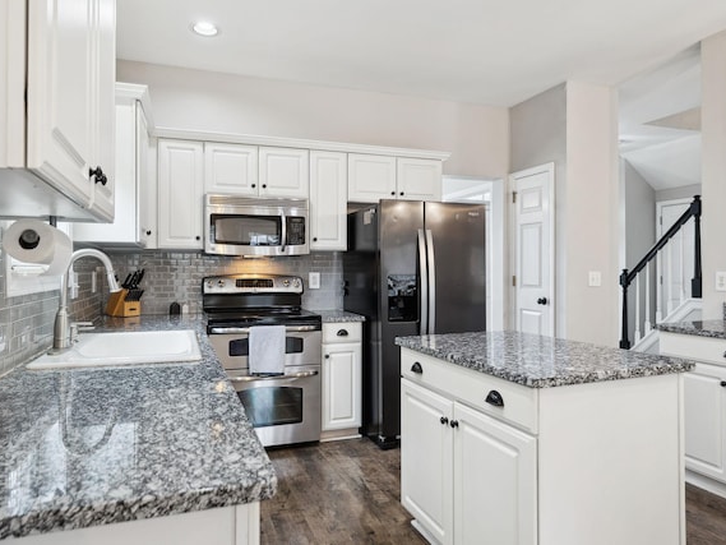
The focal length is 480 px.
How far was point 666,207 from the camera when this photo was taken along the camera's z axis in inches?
265

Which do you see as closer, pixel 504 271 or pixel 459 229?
pixel 459 229

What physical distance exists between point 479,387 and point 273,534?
4.05 ft

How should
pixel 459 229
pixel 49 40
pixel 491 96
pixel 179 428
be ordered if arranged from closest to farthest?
pixel 49 40, pixel 179 428, pixel 459 229, pixel 491 96

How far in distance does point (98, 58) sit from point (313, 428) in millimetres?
2603

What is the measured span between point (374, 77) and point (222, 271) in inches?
74.8

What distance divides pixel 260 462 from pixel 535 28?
3.13 metres

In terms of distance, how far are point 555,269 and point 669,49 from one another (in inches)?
66.6

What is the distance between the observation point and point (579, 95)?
3868 mm

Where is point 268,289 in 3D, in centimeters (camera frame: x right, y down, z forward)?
(-71, 13, 358)

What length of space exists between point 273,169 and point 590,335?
9.21 ft

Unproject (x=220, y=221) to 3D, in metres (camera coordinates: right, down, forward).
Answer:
(-0.98, -0.35, 3.23)

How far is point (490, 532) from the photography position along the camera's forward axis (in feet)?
5.37

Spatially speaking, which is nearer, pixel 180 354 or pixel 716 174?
pixel 180 354

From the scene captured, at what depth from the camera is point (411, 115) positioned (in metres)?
4.14

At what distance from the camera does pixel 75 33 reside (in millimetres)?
949

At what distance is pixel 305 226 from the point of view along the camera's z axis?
3.44 m

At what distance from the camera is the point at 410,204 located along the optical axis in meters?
3.33

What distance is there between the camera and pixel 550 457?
1471 mm

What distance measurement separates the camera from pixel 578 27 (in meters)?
2.99

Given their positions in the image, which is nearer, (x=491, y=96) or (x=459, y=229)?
(x=459, y=229)

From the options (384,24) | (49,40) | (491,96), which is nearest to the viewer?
(49,40)

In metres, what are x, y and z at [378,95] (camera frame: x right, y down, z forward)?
(0.13, -1.50, 4.04)
